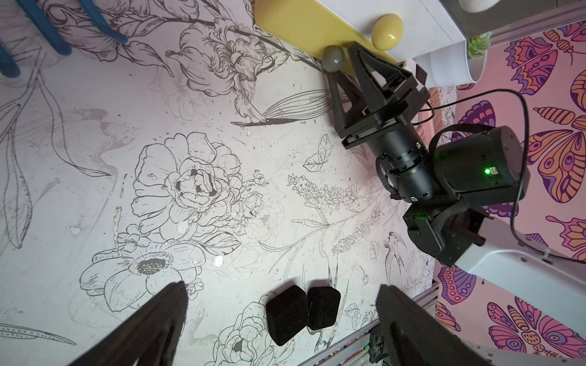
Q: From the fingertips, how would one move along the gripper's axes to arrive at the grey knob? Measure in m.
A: 0.061 m right / 0.098 m up / 0.225 m forward
